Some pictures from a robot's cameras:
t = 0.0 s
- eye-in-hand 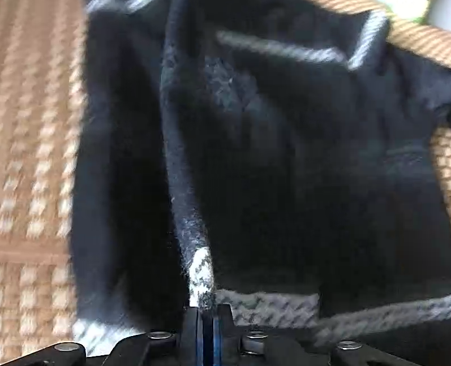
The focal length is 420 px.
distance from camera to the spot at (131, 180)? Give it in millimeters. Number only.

224

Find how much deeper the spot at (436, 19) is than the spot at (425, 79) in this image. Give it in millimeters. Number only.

235

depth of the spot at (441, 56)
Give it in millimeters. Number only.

498

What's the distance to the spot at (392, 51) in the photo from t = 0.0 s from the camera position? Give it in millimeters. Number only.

428

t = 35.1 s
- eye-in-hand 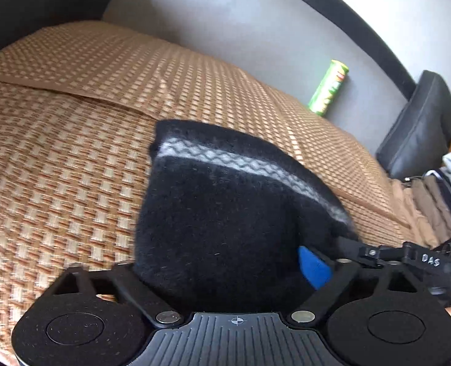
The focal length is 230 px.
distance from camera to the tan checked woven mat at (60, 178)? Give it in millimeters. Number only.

137

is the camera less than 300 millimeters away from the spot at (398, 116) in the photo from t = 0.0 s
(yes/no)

no

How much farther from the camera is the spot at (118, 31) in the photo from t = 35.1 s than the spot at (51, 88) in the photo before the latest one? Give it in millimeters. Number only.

125

